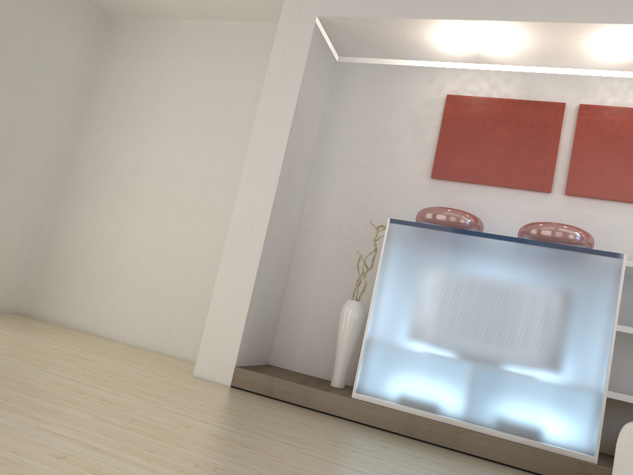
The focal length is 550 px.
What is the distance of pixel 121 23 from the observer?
644 centimetres

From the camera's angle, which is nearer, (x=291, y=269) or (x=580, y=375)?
(x=580, y=375)

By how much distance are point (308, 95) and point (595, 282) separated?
9.13ft

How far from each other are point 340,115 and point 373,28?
2.87ft

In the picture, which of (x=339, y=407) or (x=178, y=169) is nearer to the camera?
(x=339, y=407)

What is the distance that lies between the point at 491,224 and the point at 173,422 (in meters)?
3.07

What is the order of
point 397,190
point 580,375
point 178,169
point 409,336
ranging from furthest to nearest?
point 178,169 → point 397,190 → point 409,336 → point 580,375

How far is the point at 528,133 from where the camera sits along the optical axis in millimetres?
4708

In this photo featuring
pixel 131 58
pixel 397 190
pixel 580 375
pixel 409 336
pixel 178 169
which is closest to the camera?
pixel 580 375

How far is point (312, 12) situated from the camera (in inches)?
190

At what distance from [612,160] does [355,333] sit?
2.52m

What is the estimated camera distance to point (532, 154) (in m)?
4.66

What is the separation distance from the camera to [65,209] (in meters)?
6.16

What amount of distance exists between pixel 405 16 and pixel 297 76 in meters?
1.02

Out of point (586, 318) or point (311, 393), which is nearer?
point (586, 318)

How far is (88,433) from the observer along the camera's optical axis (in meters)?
2.40

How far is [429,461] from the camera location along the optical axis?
3326 millimetres

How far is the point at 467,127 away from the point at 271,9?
2.32 m

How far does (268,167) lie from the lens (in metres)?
4.65

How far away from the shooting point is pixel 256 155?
15.5 feet

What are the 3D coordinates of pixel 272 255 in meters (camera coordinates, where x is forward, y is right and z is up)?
(4.73, -0.38, -0.16)

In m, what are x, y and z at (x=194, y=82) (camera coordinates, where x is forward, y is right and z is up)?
(5.96, -1.33, 1.68)

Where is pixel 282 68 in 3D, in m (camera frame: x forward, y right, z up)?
(4.80, -0.30, 1.48)
